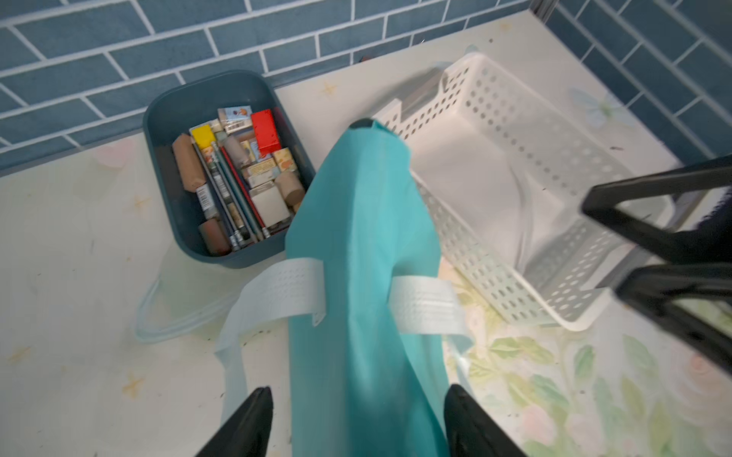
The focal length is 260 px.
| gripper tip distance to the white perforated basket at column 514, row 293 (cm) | 23.7 |
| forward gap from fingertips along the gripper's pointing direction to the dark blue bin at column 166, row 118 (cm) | 31.8 |
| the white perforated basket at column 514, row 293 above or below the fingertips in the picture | above |
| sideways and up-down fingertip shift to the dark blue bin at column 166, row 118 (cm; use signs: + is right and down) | -25.7, -7.5 |
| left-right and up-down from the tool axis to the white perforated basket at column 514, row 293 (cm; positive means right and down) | 16.4, 7.4 |
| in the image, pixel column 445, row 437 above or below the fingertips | below |
